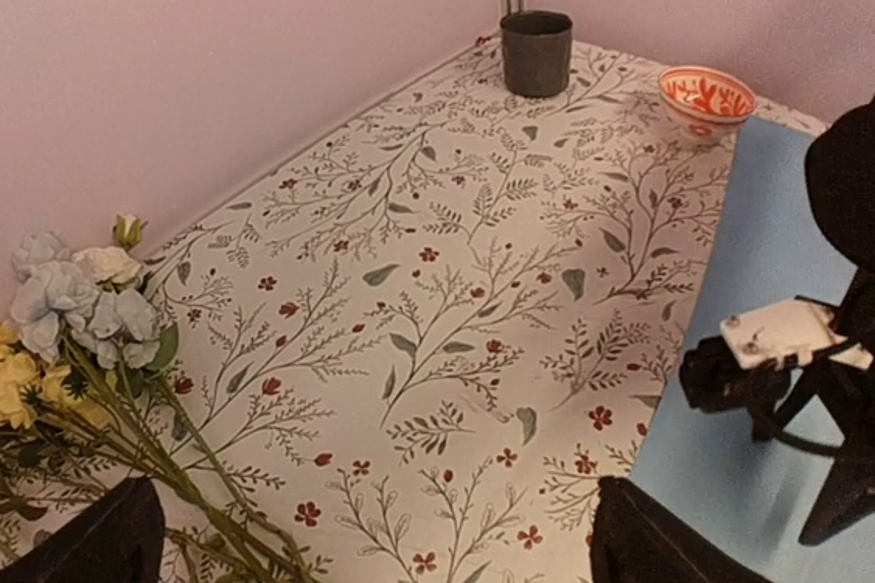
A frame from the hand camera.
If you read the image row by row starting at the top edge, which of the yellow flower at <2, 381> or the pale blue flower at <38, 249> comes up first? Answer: the pale blue flower
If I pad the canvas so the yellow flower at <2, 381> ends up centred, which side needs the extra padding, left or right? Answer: left
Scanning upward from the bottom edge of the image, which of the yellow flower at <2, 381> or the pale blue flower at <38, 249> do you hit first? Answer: the yellow flower
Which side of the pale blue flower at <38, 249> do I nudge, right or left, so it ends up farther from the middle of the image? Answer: right
